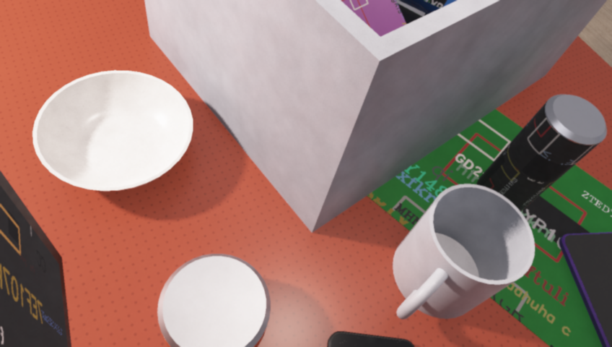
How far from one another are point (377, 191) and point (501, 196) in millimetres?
128

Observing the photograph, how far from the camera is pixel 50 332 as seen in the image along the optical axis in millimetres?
212

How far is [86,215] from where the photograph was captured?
41.5cm

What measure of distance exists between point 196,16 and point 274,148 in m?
0.136

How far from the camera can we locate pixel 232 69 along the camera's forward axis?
0.410 meters

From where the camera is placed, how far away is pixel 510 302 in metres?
0.435

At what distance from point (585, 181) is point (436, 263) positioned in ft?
0.924

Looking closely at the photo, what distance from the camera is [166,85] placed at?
0.465 metres

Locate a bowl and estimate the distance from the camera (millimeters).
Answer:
(112,130), 462 millimeters

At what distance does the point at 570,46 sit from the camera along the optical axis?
2.164 ft

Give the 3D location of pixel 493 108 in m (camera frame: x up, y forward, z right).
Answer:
(0.077, 0.556, 0.221)

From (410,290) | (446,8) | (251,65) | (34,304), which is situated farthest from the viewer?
(410,290)

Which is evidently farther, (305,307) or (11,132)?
(11,132)

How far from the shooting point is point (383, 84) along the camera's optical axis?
28.6 cm

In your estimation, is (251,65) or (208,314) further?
(251,65)

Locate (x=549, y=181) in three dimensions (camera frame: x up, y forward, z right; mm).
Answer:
(-7, 423, 219)

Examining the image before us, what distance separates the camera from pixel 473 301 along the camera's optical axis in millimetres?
376

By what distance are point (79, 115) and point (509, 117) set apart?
18.76 inches
